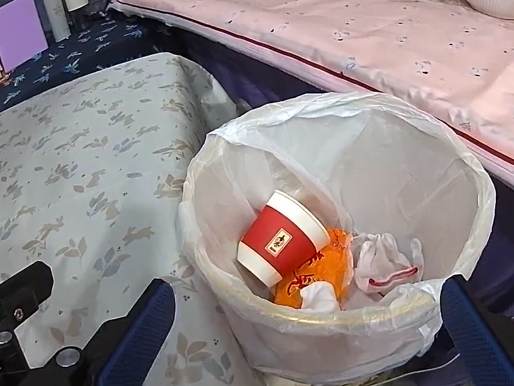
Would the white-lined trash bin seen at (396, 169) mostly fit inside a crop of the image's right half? yes
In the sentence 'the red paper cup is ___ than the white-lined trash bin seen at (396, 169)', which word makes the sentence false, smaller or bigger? bigger
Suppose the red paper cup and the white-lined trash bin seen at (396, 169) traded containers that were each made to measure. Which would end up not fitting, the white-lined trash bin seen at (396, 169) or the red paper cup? the white-lined trash bin
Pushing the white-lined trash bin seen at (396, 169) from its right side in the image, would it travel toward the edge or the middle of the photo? the middle
